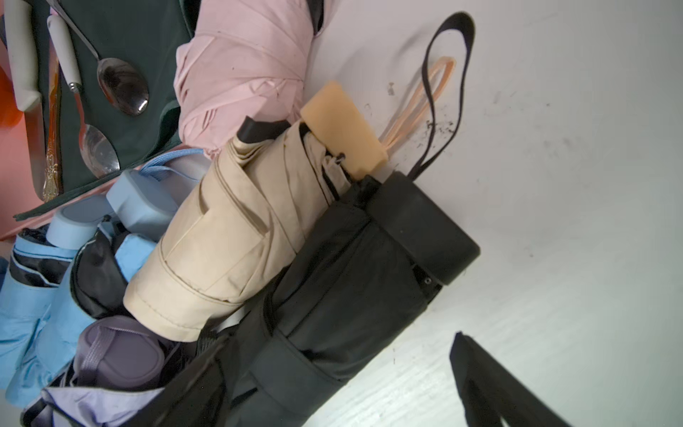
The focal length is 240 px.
distance camera to the black strap located at x=465, y=30 ... 0.143 m
estimated depth of the spot at pixel x=59, y=32 ... 0.240 m
estimated 3D distance, the black strap located at x=465, y=30 to the spot at pixel x=297, y=394 ... 0.214 m
